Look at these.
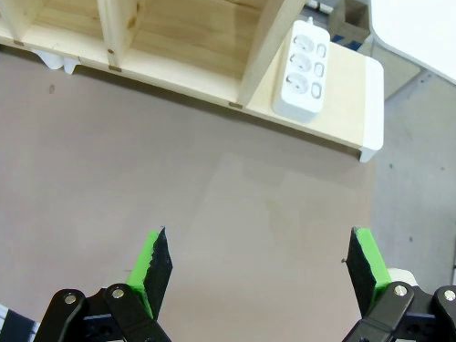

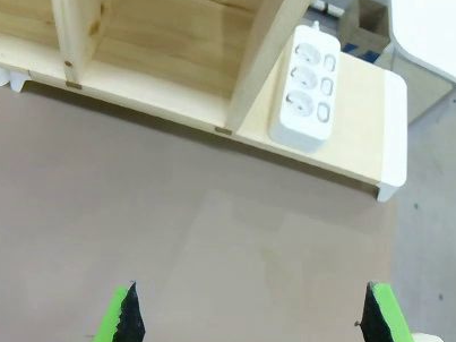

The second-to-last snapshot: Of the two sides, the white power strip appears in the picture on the right.
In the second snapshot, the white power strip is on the right.
